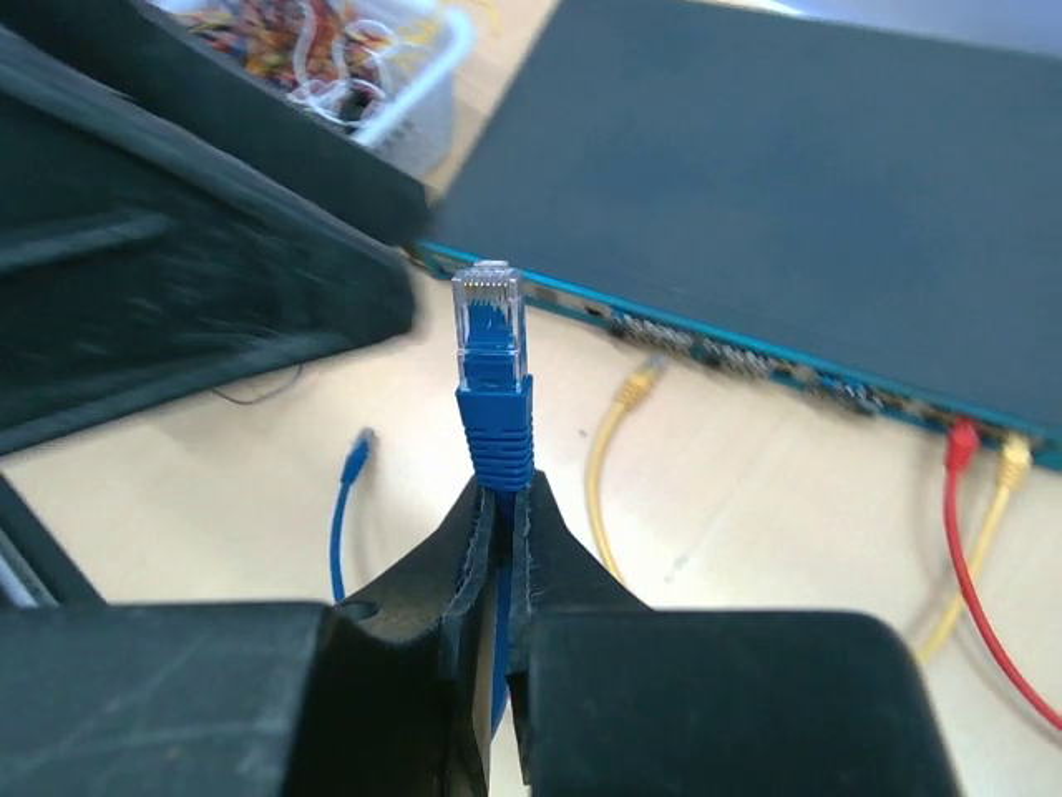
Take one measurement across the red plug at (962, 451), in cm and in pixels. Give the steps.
Real size ≈ 3.1 cm
Edges: (960, 472), (966, 419)
Size in pixels = sqrt((966 - 960)^2 + (472 - 419)^2) = 53 px
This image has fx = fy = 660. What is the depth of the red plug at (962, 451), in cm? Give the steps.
Depth = focal length * real size / size in pixels = 660 * 3.1 / 53 = 38.6 cm
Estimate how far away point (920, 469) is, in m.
0.396
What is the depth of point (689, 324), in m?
0.407
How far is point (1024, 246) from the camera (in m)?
0.396
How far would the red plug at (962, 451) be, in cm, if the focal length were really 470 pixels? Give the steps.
Depth = focal length * real size / size in pixels = 470 * 3.1 / 53 = 27.5 cm
